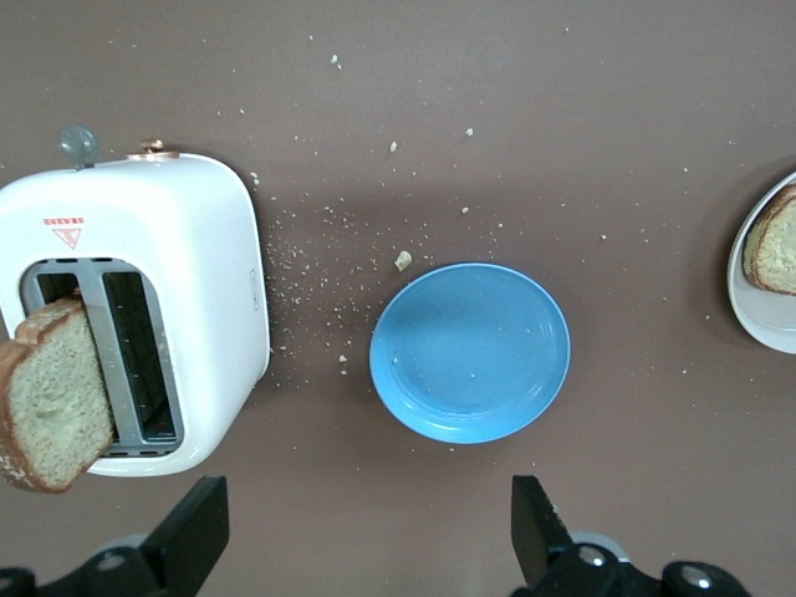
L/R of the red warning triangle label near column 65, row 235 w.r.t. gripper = Left.
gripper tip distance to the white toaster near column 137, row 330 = 248 mm.
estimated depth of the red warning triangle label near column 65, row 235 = 290 mm.
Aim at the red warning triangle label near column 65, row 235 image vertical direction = Up.
